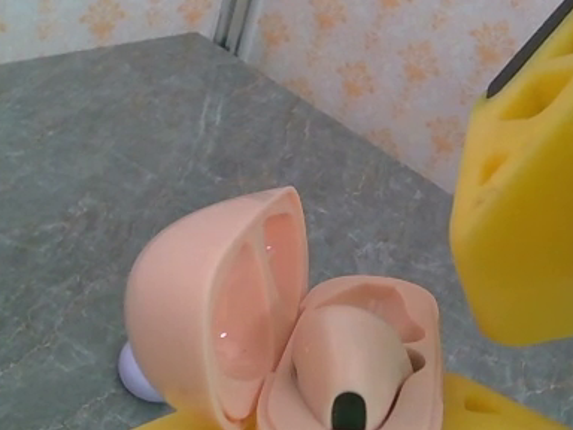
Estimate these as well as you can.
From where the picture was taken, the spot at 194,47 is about 76.4 centimeters away.
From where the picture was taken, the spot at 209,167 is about 56.6 centimeters away.
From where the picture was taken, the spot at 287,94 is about 73.4 centimeters away.
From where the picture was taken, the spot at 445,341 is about 47.4 centimeters away.
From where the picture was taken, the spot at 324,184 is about 60.2 centimeters away.
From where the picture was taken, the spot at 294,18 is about 77.7 centimeters away.
